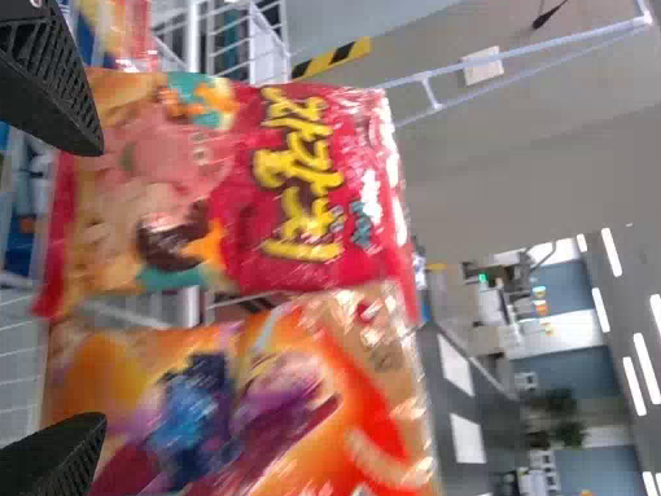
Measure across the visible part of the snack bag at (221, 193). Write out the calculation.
Physical span ≈ 20.5 cm
Opposite edges: (56, 192), (401, 196)
Span in the image = √((401 − 56)² + (196 − 192)²) = 345 px
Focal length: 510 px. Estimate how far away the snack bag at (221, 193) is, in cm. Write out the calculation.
Depth = focal length × physical span ÷ span in the image = 510 × 20.5 ÷ 345 = 30.3 cm
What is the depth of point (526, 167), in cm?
160.6
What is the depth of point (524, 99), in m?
1.532
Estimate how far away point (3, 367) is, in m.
0.508
